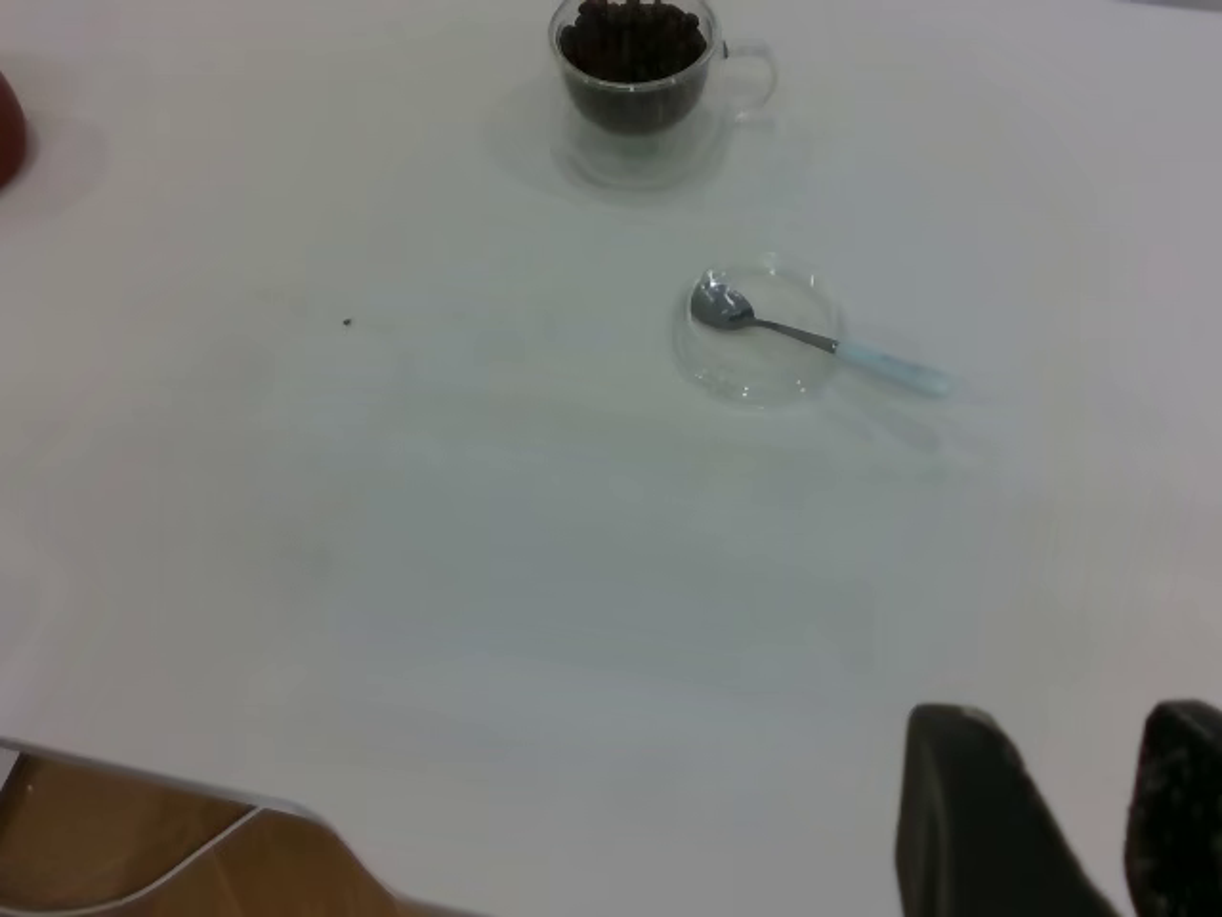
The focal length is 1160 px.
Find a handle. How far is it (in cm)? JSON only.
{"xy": [905, 373], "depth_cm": 56.5}
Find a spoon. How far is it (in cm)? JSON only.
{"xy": [718, 306], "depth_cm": 58.8}
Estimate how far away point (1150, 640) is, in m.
0.493
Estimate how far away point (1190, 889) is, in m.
0.117
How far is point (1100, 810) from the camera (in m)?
0.458
